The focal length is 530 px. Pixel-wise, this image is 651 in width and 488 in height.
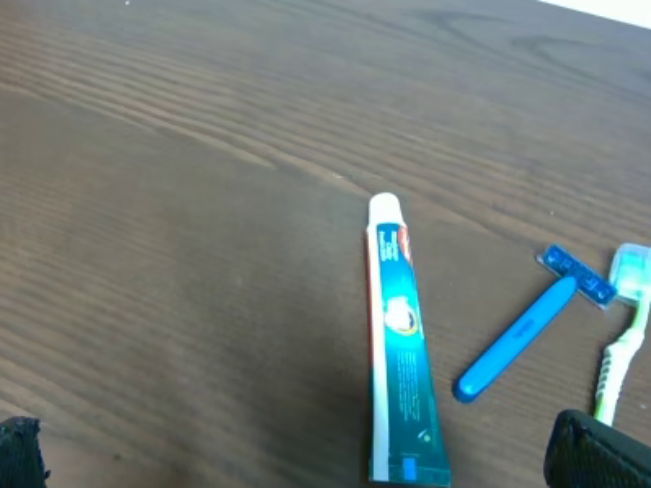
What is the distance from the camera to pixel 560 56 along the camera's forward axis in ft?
1.552

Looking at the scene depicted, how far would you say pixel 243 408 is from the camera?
0.219 metres

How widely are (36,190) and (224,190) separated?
0.334 ft

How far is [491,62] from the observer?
0.446m

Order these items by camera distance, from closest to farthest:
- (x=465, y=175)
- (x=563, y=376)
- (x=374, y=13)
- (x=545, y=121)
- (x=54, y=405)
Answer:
(x=54, y=405), (x=563, y=376), (x=465, y=175), (x=545, y=121), (x=374, y=13)

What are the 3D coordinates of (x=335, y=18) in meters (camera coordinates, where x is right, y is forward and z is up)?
(0.007, 0.453, 0.190)

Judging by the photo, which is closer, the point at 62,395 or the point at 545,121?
the point at 62,395

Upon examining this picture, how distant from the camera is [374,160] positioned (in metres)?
0.339

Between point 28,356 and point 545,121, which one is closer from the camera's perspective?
point 28,356

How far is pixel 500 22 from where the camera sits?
1.637ft

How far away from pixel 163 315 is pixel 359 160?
161mm

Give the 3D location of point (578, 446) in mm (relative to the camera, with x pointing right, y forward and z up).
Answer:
(41, 88, -33)

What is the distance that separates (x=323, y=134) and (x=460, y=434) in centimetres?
20.3

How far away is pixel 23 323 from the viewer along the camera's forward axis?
225mm

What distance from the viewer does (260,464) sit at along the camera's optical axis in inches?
8.08

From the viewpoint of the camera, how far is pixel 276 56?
401 millimetres

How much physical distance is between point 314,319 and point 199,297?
0.183ft

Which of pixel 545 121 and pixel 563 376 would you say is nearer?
pixel 563 376

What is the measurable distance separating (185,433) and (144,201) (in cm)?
13.2

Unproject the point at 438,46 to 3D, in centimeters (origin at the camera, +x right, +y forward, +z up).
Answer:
(9.2, 45.1, 16.4)

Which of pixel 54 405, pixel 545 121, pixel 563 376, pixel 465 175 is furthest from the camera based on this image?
pixel 545 121

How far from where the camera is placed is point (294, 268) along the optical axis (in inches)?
10.71

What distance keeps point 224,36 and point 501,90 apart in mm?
218
